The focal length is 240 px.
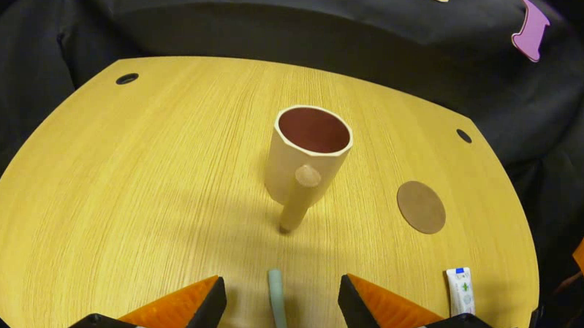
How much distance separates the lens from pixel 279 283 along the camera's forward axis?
0.164 meters

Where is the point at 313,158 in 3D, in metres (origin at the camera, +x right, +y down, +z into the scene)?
(0.016, -0.005, 0.171)

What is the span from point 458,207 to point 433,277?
0.138m

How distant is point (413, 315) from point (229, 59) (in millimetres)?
575

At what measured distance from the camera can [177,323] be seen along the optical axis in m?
0.070

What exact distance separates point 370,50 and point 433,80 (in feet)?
0.640

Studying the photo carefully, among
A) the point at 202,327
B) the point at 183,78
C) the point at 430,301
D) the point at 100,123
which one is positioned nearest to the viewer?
the point at 202,327

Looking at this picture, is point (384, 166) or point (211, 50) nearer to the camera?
point (384, 166)

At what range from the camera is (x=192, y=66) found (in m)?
0.429

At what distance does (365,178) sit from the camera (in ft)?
0.890

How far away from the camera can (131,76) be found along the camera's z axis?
37.9cm

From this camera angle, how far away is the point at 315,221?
0.716ft

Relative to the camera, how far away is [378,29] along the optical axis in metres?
0.435

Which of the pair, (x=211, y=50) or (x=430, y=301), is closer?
(x=430, y=301)

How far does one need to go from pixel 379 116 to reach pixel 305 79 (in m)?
0.171

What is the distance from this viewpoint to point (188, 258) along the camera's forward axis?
0.554 ft

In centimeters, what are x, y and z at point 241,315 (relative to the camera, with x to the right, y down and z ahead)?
(-4.0, 13.6, 14.3)

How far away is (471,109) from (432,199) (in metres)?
0.475

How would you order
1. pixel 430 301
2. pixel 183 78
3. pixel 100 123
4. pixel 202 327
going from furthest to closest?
pixel 183 78 → pixel 100 123 → pixel 430 301 → pixel 202 327

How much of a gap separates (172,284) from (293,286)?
103mm

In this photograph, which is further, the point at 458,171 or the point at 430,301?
the point at 458,171

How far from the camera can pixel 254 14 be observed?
41.0 centimetres

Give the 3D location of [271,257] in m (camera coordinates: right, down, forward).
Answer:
(-0.018, 0.092, 0.185)
